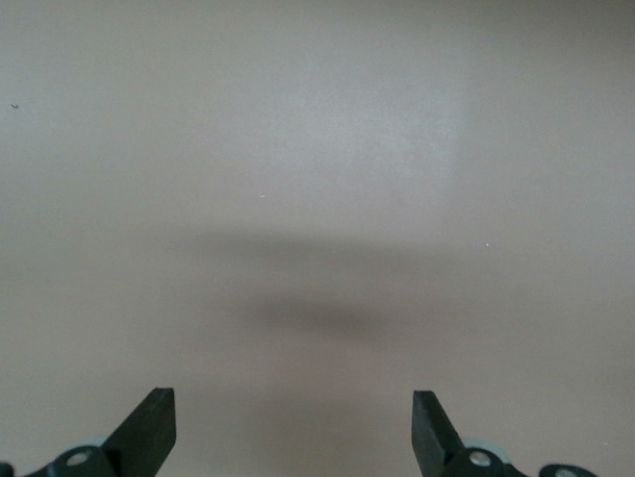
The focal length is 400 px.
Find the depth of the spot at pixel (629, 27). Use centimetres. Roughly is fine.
Around 43 cm
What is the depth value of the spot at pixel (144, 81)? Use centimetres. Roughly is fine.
Around 47 cm
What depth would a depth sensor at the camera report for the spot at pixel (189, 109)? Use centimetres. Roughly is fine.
Around 47 cm
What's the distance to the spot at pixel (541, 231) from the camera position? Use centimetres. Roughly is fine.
Around 47 cm
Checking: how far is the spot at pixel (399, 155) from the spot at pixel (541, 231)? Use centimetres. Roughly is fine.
Around 19 cm
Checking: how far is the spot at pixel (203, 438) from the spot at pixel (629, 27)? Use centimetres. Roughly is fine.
Around 70 cm
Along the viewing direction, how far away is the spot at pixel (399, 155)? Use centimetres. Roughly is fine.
Around 47 cm
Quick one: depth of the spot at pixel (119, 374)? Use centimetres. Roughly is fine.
Around 52 cm
